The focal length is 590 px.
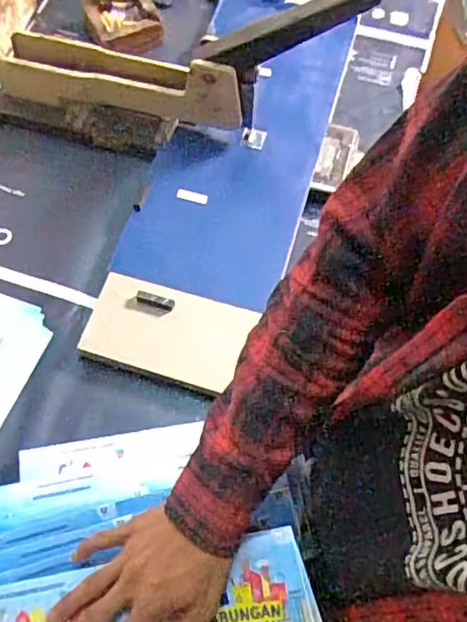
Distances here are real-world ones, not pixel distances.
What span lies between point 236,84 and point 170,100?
0.292ft

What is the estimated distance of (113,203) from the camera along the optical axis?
0.83 metres

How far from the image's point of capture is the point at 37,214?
2.612 feet

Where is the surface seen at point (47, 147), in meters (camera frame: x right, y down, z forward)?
(-0.263, -0.231, 0.818)

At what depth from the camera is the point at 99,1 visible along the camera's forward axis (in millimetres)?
889

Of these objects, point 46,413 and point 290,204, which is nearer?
point 46,413

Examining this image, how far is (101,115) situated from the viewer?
795 mm

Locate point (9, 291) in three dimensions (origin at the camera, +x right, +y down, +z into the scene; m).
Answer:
(-0.283, -0.024, 0.727)

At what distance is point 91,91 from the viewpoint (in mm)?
773

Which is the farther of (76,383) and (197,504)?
(76,383)

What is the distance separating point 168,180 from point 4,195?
0.23 metres

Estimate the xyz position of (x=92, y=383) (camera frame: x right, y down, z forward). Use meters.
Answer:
(-0.168, 0.086, 0.687)

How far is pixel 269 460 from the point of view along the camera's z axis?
45.3 centimetres

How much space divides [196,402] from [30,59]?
0.51 m

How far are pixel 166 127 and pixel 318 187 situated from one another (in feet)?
0.71

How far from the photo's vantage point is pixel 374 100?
2.958ft

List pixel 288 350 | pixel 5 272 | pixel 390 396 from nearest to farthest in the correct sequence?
pixel 390 396, pixel 288 350, pixel 5 272

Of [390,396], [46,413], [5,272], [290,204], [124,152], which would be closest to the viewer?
[390,396]

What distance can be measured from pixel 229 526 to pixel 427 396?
7.58 inches

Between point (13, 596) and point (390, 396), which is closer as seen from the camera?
point (390, 396)

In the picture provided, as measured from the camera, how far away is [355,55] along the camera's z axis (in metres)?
0.91

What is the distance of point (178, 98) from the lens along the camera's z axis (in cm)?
74.1

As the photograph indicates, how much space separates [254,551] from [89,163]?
566 mm
